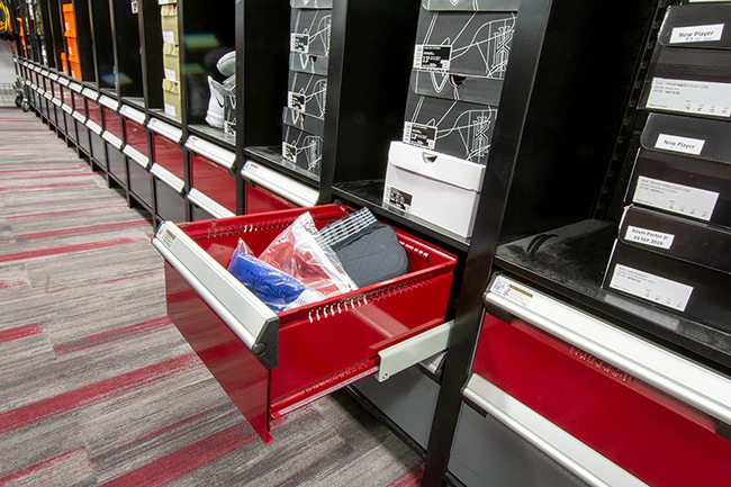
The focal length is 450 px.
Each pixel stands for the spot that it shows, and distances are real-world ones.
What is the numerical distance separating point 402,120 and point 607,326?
95 cm

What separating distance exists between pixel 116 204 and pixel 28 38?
4.03m

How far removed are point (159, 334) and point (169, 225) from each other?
1.07 m

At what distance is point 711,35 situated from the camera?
2.15ft

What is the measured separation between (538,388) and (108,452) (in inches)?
47.2

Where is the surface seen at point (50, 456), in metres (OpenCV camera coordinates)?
(-0.89, 0.60, 1.26)

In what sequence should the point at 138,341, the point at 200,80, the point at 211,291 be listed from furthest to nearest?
the point at 200,80, the point at 138,341, the point at 211,291

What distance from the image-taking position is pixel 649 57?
110 cm

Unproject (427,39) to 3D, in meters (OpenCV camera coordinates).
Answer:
(0.15, -0.49, 1.08)

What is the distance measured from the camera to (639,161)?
749mm

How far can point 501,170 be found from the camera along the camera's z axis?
0.90m

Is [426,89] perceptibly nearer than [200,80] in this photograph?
Yes

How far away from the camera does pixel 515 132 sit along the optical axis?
0.86 metres

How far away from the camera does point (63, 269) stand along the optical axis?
228cm

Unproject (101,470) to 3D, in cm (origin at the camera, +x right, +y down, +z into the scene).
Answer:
(-73, 63, 123)

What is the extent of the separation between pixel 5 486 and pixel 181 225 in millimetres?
881

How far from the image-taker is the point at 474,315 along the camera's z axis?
3.30ft

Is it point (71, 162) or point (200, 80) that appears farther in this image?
point (71, 162)

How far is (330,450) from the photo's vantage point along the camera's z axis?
1.37m

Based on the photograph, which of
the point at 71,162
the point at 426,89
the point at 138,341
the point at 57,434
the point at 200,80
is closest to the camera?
the point at 426,89

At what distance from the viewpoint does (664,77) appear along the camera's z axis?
2.32 feet

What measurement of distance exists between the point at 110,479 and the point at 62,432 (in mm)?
268

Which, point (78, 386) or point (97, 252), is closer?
point (78, 386)
